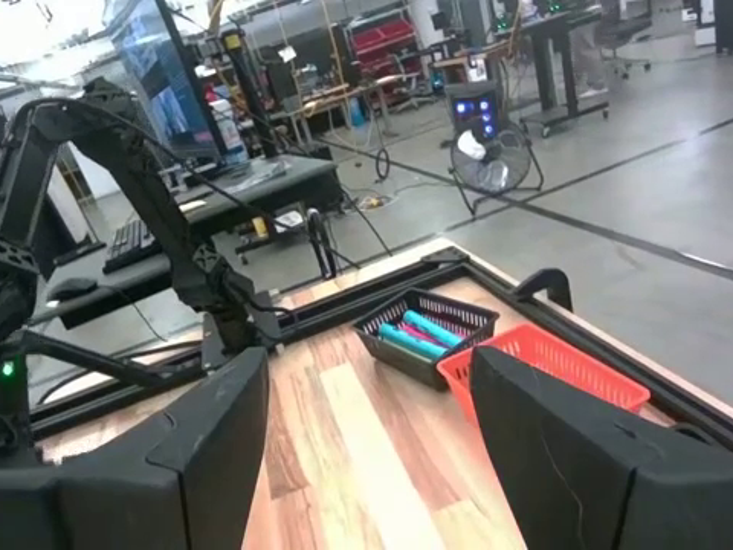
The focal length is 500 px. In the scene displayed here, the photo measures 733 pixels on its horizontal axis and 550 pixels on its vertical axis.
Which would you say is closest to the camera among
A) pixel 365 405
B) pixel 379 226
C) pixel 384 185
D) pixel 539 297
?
pixel 365 405

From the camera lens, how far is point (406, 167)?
15.403ft

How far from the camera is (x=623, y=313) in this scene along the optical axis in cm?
204.3

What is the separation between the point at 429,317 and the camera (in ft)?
2.162

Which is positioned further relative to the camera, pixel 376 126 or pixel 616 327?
pixel 376 126

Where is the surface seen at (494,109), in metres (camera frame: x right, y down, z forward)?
(1.015, -1.334, 4.092)

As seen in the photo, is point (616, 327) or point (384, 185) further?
point (384, 185)

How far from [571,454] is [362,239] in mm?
3489

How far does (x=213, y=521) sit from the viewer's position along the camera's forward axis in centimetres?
6.8

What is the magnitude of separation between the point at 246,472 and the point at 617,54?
577.5cm

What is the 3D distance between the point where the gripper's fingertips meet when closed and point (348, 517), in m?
0.380

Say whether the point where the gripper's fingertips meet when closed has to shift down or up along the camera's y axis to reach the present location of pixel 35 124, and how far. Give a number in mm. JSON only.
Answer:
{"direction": "up", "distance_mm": 167}

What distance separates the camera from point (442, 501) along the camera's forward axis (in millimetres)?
428

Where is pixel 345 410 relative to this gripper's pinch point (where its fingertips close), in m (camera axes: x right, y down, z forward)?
(-0.025, 0.137, 0.460)

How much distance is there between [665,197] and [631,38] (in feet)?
9.254

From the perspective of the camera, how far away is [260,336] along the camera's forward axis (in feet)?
2.391

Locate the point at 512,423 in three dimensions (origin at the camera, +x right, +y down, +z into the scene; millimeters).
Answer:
(25, 26, 90)

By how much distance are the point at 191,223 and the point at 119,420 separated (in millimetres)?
533

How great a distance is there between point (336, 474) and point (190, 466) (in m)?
0.460

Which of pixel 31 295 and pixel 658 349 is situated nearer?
pixel 31 295

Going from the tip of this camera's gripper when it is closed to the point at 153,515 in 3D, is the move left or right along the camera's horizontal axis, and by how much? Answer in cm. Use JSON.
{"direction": "left", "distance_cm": 2.3}

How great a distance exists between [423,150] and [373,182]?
0.640 metres

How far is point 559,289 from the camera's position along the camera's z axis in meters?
0.665

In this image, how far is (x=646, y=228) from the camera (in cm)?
262.2

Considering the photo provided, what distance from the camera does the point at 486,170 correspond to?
3.524 m

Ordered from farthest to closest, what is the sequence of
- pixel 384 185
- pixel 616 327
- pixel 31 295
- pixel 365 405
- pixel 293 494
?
pixel 384 185, pixel 616 327, pixel 365 405, pixel 293 494, pixel 31 295

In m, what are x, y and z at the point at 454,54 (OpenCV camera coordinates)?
(0.783, -1.998, 4.565)
